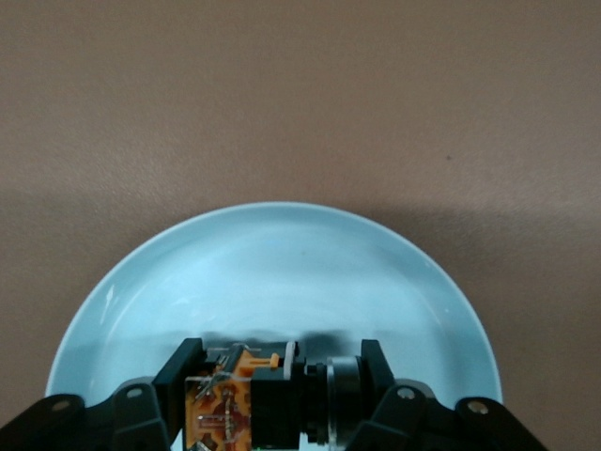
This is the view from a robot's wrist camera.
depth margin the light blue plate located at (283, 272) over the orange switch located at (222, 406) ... 3 cm
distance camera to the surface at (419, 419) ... 10 cm
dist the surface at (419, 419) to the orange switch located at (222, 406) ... 7 cm
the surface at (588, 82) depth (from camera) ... 17 cm
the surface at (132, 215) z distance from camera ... 16 cm
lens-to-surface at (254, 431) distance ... 12 cm
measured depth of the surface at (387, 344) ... 16 cm
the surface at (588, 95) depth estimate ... 17 cm
